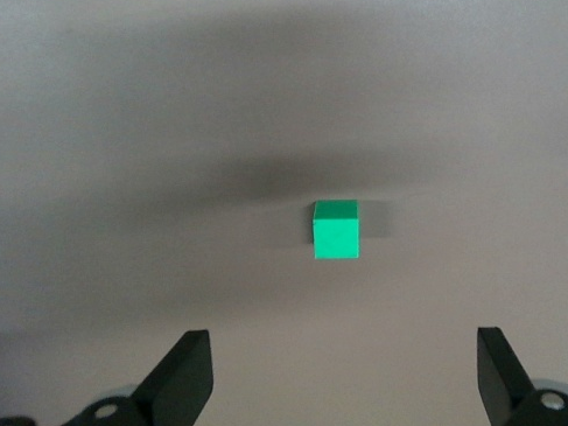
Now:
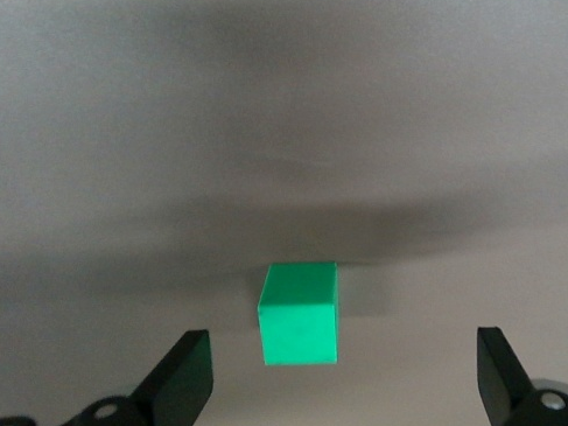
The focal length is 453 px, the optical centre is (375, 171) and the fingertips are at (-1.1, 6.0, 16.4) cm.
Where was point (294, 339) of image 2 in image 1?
[333, 240]
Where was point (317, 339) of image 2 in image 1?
[347, 241]
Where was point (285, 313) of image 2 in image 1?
[329, 223]
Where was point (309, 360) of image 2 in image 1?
[341, 255]
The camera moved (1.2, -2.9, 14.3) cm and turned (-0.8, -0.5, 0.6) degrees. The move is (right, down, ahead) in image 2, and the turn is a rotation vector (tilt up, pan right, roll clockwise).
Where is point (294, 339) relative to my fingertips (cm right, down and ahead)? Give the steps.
Match in image 1: (333, 240)
Lens distortion: small
Without the rotation = (333, 240) rotated by (0.8, 0.5, -0.6) degrees = (338, 234)
Disparity in y = 234 − 339 = -105 px
Pixels from centre = 234 − 171 = 63 px
Depth = (focal length × move down − pixels from centre × move ahead) / disparity = (453 × (-2.9) − 63 × 14.3) / (-105) = (-1313.7 − 900.9) / (-105) = -2214.6 / (-105) = 21.1 cm
Right of the camera = (x − centre x) × depth / focal length = (294 − 375) × 21.1 / 453 = -3.8 cm
Down from the camera = (y − centre y) × depth / focal length = (339 − 171) × 21.1 / 453 = 7.8 cm
Offset = (right, down, depth) − fingertips = (-3.8, 7.8, 21.1) − (-1.1, 6.0, 16.4) = (-2.7, 1.8, 4.7) cm
Is that point where the fingertips would close? no
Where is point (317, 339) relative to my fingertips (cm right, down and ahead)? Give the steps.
Match in image 1: (347, 241)
Lens distortion: small
Without the rotation = (347, 241) rotated by (0.8, 0.5, -0.6) degrees = (352, 235)
Disparity in y = 235 − 339 = -104 px
Pixels from centre = 235 − 171 = 64 px
Depth = (focal length × move down − pixels from centre × move ahead) / disparity = (453 × (-2.9) − 64 × 14.3) / (-104) = (-1313.7 − 915.2) / (-104) = -2228.9 / (-104) = 21.4 cm
Right of the camera = (x − centre x) × depth / focal length = (317 − 375) × 21.4 / 453 = -2.7 cm
Down from the camera = (y − centre y) × depth / focal length = (339 − 171) × 21.4 / 453 = 7.9 cm
Offset = (right, down, depth) − fingertips = (-2.7, 7.9, 21.4) − (-1.1, 6.0, 16.4) = (-1.6, 1.9, 5.0) cm
Is that point where the fingertips would close? no
